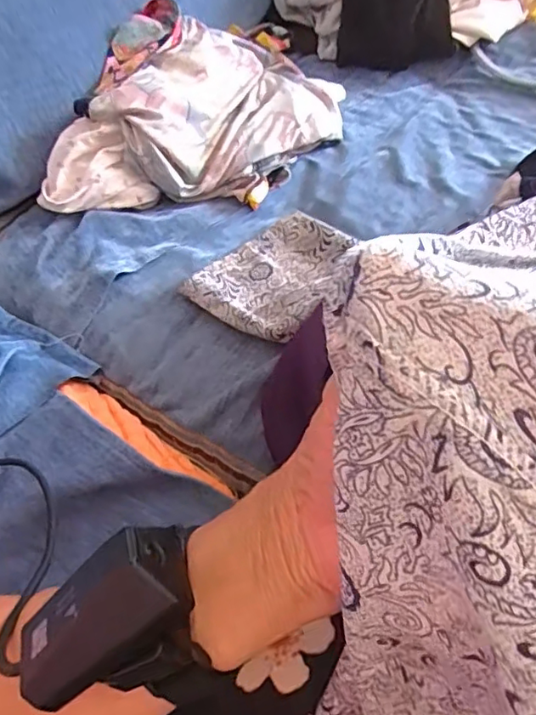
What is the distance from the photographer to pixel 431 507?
0.478ft

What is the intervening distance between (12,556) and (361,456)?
321 mm

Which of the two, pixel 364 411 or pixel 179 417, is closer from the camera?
pixel 364 411

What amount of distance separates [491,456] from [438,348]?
29 millimetres

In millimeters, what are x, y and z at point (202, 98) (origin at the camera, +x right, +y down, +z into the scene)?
(-64, -255, 565)

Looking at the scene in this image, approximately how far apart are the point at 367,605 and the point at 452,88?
0.653m

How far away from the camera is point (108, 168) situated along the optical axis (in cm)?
52.8

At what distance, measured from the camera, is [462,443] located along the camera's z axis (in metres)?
0.137

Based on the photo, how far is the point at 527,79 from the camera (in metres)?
0.641

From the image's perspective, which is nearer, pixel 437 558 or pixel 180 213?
pixel 437 558

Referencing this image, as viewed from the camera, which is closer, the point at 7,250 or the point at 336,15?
the point at 7,250

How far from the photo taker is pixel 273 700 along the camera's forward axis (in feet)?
0.859

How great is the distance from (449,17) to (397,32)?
5.6cm

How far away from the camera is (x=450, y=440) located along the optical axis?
0.137 meters

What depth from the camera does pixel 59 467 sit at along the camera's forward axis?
0.400 meters

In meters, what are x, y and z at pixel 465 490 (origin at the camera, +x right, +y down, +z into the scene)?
(0.047, 0.032, 0.136)

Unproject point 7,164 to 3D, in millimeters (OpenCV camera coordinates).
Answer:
(-248, -183, 539)

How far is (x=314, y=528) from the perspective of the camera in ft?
0.672

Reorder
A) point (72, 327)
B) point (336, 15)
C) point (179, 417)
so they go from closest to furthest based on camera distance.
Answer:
point (179, 417)
point (72, 327)
point (336, 15)

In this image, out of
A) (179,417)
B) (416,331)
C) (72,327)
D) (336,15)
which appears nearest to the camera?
(416,331)

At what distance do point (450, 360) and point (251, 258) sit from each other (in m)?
0.380

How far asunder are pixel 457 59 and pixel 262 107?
0.255m

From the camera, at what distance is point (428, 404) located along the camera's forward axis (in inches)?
5.48
